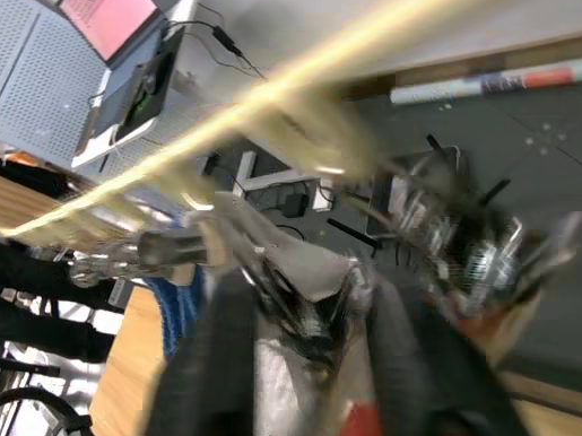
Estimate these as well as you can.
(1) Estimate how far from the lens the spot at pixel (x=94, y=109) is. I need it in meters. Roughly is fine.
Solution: Looking through the camera, the spot at pixel (x=94, y=109) is about 1.26 meters away.
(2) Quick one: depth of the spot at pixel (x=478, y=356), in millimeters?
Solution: From the viewpoint of this photo, the spot at pixel (x=478, y=356) is 76 millimeters away.
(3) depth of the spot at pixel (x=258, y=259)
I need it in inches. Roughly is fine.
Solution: The distance between the lens and the spot at pixel (x=258, y=259) is 4 inches.
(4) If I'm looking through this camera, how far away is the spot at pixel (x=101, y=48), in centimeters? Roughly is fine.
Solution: The distance between the lens and the spot at pixel (x=101, y=48) is 122 centimeters.
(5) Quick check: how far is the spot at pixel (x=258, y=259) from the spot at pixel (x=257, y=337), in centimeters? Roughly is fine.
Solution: The vector from the spot at pixel (x=258, y=259) to the spot at pixel (x=257, y=337) has a length of 3 centimeters.
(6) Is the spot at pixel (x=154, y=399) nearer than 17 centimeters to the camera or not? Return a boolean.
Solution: true
